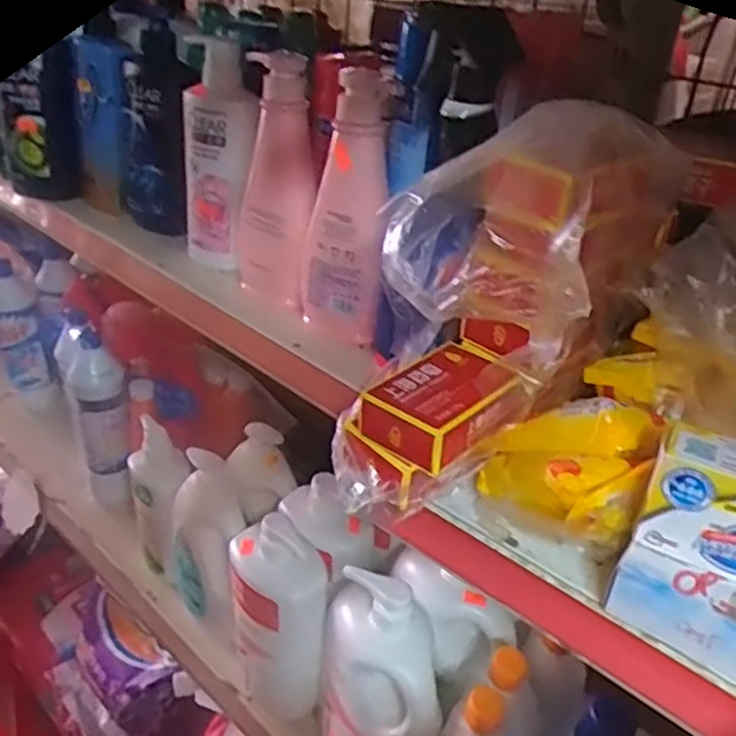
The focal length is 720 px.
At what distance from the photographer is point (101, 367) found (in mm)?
970

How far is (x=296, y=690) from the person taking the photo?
752 millimetres

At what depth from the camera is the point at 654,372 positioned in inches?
18.02

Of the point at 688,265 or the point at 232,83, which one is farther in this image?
the point at 232,83

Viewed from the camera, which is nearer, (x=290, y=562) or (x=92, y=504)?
(x=290, y=562)

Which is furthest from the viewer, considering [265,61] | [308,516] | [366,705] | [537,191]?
[308,516]

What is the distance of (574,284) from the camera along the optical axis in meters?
0.388

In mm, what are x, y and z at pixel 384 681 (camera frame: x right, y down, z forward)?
(14, 272, 624)

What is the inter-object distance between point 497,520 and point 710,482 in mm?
132

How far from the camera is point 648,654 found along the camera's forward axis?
38.4 centimetres

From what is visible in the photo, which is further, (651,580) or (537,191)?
(537,191)

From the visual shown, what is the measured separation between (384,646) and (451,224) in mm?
387

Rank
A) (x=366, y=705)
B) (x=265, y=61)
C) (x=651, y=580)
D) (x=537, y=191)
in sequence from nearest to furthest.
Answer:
1. (x=651, y=580)
2. (x=537, y=191)
3. (x=265, y=61)
4. (x=366, y=705)

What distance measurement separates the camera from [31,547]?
1550 mm

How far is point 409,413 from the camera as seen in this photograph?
43.0cm

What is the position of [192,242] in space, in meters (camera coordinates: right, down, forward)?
(-0.175, -0.126, 0.719)

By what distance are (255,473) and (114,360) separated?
0.295 m

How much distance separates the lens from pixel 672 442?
0.373 meters

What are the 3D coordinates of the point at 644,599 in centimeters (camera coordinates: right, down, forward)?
(14.4, 12.0, 37.4)

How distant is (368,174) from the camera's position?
561mm

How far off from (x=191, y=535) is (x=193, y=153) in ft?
1.387

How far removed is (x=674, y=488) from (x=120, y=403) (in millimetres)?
794

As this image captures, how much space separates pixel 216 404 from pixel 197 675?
1.136 feet
